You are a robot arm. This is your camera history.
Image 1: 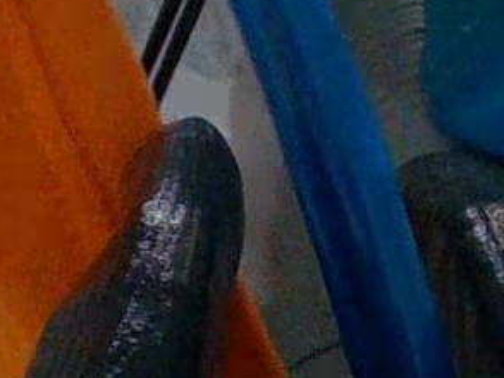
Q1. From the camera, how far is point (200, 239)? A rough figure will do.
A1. about 0.07 m

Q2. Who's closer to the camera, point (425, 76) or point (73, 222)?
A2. point (73, 222)

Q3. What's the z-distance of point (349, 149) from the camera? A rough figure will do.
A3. about 0.07 m

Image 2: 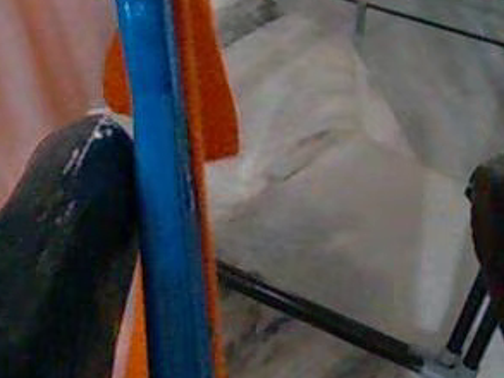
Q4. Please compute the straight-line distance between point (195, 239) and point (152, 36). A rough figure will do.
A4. about 0.03 m

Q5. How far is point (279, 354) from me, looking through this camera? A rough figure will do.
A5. about 0.89 m

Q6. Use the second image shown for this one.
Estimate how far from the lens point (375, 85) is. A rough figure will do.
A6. about 1.17 m

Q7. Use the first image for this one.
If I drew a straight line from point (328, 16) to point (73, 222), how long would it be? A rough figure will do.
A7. about 0.05 m

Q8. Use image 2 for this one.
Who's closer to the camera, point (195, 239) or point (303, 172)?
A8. point (195, 239)

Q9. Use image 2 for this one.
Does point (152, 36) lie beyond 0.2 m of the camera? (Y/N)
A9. N

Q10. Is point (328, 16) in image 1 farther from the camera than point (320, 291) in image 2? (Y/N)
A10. N

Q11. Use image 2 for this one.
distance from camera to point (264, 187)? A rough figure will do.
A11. about 1.04 m

